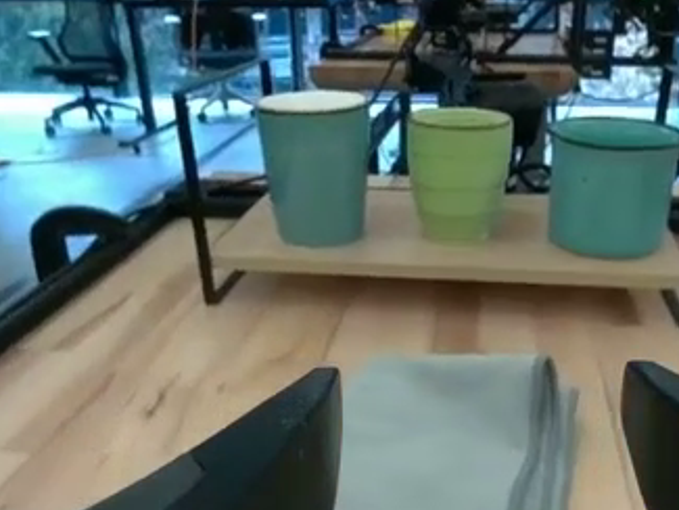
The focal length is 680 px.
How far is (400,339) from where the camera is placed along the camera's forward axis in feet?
1.74

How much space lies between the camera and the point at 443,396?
1.359ft

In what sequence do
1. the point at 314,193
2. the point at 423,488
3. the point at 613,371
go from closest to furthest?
the point at 423,488
the point at 613,371
the point at 314,193

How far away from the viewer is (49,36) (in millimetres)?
4876

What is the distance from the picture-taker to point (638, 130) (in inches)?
21.87

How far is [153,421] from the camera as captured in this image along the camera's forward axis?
17.72 inches

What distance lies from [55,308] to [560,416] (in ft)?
1.42

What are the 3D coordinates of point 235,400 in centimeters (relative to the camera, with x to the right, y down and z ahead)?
(-6.9, 9.9, 46.7)

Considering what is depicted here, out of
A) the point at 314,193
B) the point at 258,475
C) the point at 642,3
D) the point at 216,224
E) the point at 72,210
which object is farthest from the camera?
the point at 642,3

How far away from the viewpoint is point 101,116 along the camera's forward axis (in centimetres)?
498.2

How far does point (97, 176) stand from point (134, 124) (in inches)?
42.40

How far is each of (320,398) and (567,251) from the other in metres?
0.51

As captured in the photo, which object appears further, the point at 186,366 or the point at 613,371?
the point at 186,366

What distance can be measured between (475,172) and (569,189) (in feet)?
0.26

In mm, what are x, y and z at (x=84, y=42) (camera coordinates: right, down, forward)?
(-1709, -1437, 4854)

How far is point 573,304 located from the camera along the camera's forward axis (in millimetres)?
564

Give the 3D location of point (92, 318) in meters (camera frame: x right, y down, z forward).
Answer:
(-0.203, 0.054, 0.589)

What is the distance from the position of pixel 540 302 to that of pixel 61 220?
0.47 metres

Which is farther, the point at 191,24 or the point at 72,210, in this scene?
the point at 191,24

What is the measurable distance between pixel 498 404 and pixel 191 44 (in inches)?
167.76

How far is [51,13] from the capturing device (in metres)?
4.85

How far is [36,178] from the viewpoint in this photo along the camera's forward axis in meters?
4.04

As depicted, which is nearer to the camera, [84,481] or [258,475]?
[258,475]
